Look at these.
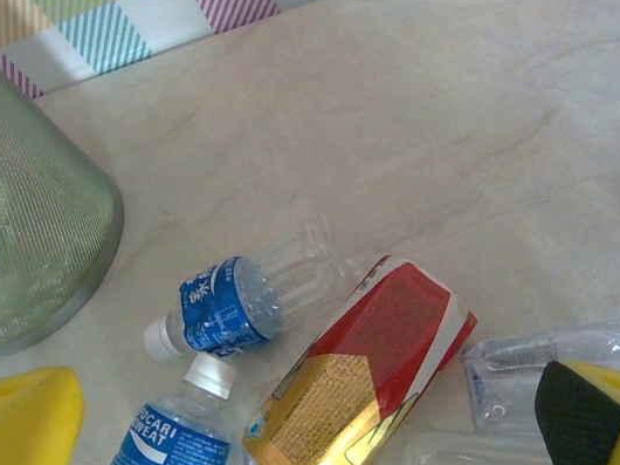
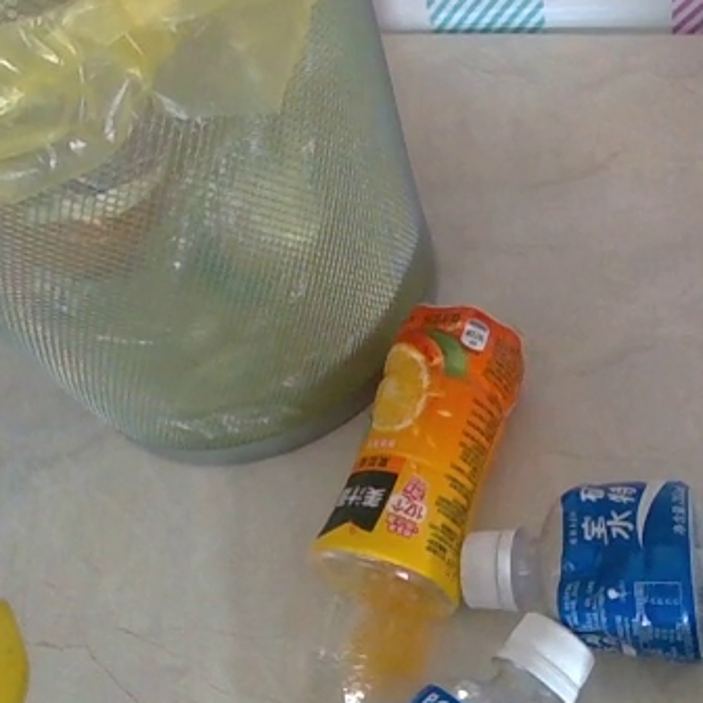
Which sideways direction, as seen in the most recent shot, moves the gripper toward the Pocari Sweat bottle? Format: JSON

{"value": "right"}

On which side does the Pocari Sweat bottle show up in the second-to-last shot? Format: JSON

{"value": "left"}

